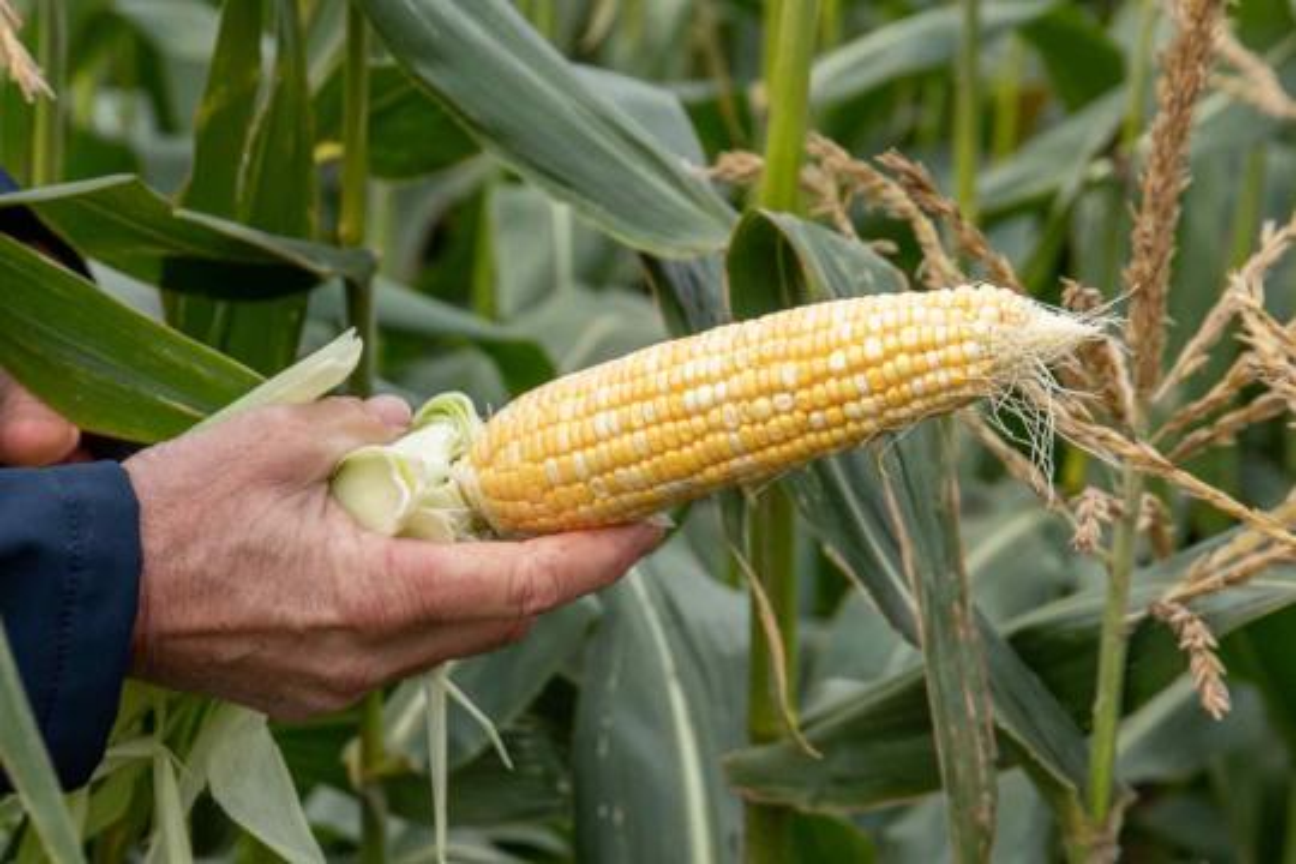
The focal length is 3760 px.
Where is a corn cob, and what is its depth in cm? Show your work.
Pixel: (730, 409)
Edge pixels: (363, 510), (1083, 322)
Span in pixels = √((1083 − 363)² + (510 − 322)²) = 744 px
Physical span ≈ 21.5 cm
Distance from the camera = focal length × physical span / span in pixels = 3760 × 21.5 / 744 = 108.7 cm
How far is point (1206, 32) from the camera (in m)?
1.16
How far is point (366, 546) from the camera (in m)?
1.10
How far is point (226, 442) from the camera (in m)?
1.11
